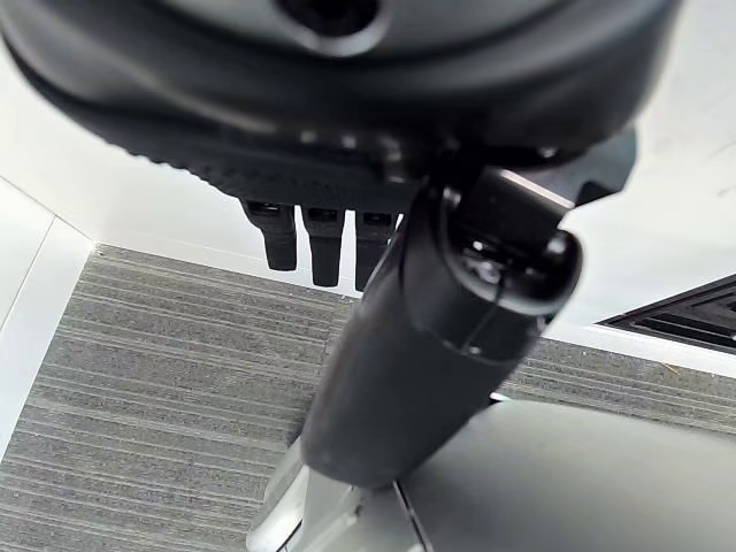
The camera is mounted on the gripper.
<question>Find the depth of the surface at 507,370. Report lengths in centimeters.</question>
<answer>approx. 6.6 centimeters</answer>
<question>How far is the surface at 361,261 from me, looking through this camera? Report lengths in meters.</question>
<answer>approx. 0.133 meters</answer>
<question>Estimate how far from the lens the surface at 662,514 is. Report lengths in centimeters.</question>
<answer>approx. 8.0 centimeters</answer>
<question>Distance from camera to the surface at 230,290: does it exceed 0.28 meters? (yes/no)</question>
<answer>yes</answer>
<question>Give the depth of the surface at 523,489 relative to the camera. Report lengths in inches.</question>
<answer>approx. 3.4 inches</answer>
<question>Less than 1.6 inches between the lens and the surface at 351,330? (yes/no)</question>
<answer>no</answer>
